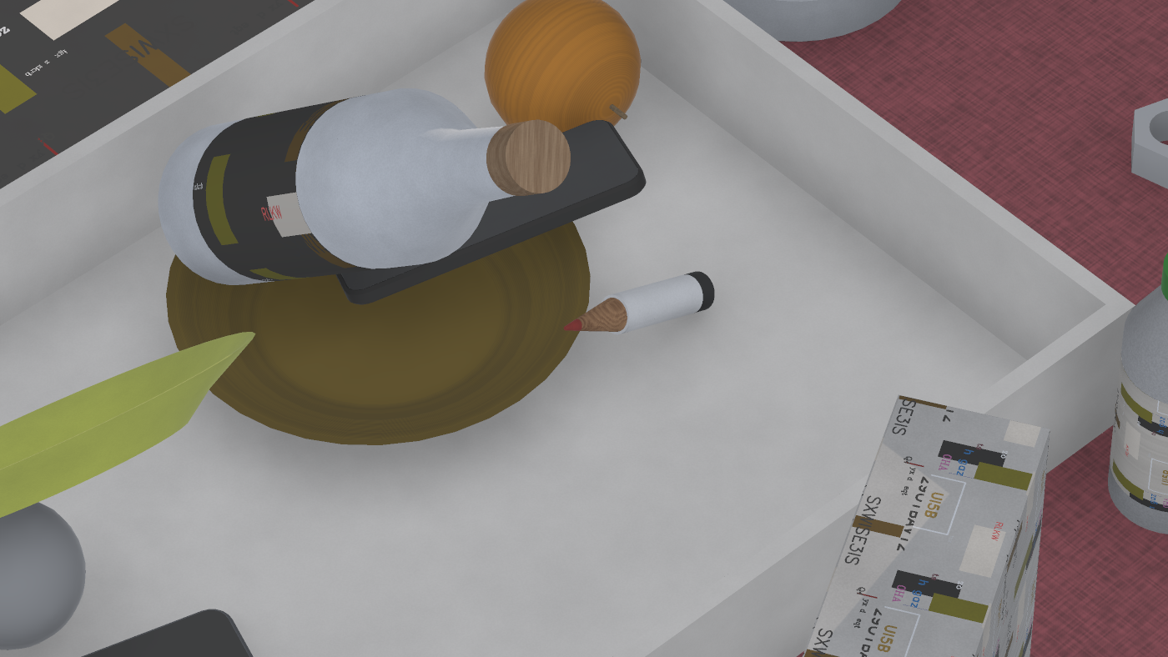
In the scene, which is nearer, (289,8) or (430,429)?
(430,429)

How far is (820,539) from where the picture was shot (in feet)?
6.04

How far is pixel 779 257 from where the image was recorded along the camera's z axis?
2044mm

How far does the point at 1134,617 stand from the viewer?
1.90 metres

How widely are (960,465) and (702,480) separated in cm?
28.1

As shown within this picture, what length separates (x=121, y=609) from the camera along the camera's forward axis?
1.91 metres

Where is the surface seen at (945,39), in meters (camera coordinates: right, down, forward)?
(0.179, -0.143, 2.146)

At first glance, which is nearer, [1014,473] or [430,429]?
[1014,473]

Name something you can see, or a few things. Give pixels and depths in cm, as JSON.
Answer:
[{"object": "bottle", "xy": [345, 186], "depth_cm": 184.1}]

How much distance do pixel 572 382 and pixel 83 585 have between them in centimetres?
25.5

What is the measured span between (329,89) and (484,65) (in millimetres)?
85

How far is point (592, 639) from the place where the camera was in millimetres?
1892

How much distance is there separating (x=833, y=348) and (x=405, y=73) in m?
0.28

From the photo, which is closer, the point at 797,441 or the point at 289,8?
the point at 797,441

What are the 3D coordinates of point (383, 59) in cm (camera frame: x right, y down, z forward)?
(-9.8, -13.1, 211.3)

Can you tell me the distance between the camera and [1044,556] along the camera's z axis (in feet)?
6.31

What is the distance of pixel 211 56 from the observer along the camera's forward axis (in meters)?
3.04

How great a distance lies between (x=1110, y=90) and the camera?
2120 millimetres
